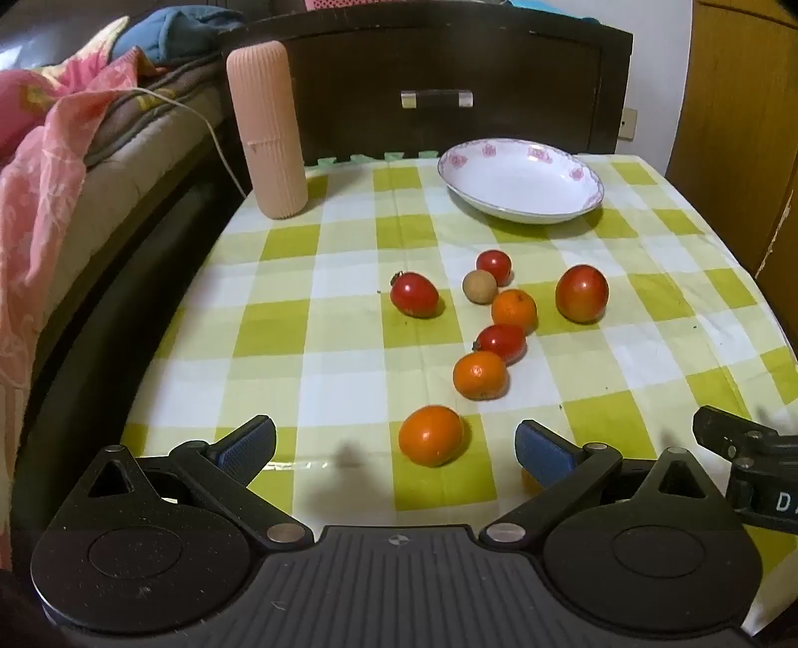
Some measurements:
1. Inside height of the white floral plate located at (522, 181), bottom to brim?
29 mm
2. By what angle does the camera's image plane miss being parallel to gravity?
48°
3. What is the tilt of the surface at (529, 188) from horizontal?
5°
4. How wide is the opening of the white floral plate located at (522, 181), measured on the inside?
168 mm
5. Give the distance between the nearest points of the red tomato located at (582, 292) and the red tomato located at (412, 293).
90 mm
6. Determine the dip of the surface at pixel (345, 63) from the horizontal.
89°
